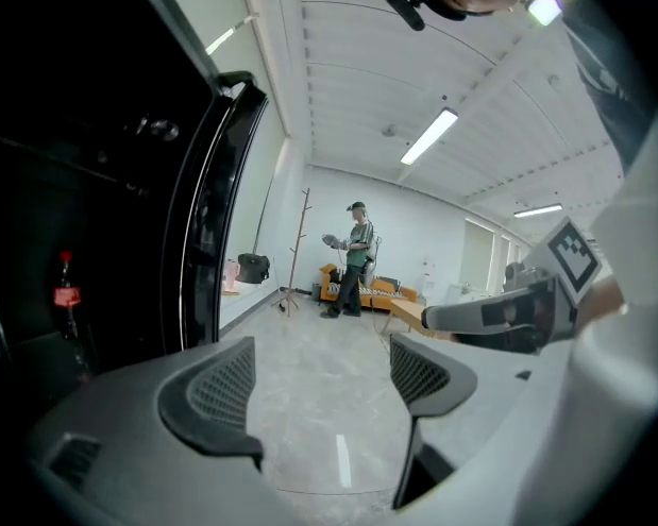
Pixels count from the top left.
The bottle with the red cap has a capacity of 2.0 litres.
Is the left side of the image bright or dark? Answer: Very dark
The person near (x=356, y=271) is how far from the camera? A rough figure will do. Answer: I'd say 223 centimeters.
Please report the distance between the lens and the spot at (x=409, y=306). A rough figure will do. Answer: About 174 centimeters from the camera.
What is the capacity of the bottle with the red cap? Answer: 2.0 litres
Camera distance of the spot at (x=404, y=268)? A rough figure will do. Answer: That's 326 centimeters.
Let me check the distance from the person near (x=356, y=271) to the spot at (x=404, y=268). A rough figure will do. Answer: Best guess: 161 centimeters.
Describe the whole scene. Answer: A wide-angle view looks past two dark, textured gripper fingers into a white room with a shiny pale floor and ceiling lights. On the left is a dark, open cabinet-like space with a bottle that has a red cap and label. In the background, a person in a cap and dark trousers stands near a coat stand and an orange piece of furniture.
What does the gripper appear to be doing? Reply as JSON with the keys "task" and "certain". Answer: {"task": "working at an open dark cabinet or appliance, perhaps to handle a bottle", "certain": false}
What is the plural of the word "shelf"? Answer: Shelves
